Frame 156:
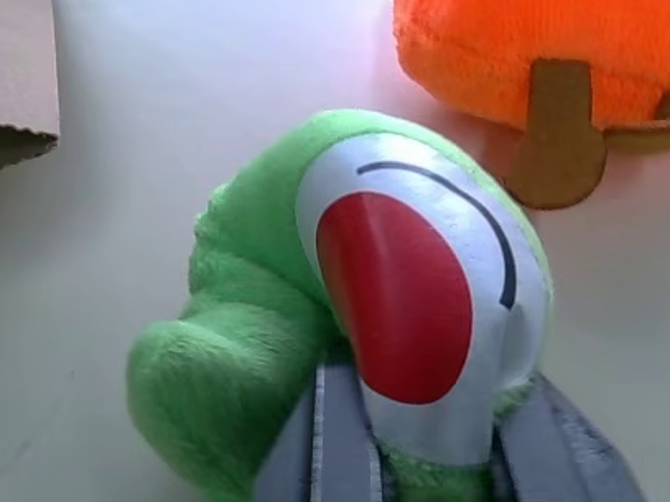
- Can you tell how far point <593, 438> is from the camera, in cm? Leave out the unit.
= 6.4
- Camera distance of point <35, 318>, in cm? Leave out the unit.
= 13.7
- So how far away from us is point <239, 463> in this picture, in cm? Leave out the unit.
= 8.5
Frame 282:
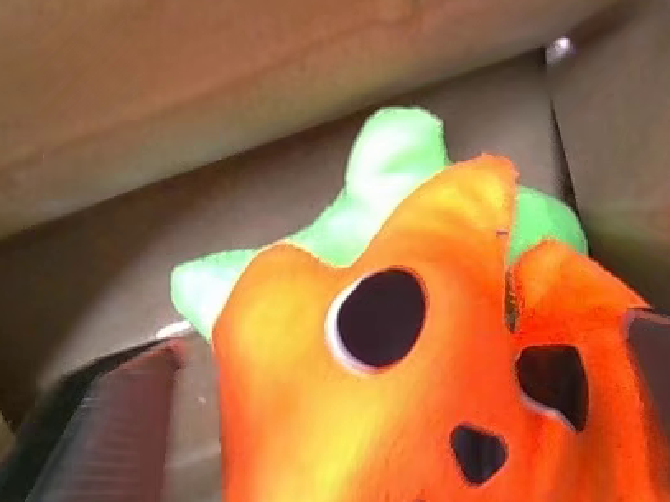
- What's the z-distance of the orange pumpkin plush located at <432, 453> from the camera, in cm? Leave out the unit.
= 9.6
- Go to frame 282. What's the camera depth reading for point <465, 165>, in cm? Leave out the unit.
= 13.3
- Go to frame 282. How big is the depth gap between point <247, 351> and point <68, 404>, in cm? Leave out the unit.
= 3.3
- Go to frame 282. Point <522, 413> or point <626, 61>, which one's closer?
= point <522, 413>
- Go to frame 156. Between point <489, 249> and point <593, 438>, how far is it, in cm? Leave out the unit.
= 2.2
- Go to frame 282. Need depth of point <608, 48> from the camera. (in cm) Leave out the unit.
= 15.5
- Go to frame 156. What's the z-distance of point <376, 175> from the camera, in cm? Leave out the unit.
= 7.7
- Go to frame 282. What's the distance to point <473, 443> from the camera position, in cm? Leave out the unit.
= 9.9
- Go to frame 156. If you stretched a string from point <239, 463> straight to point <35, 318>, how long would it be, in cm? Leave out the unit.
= 7.4
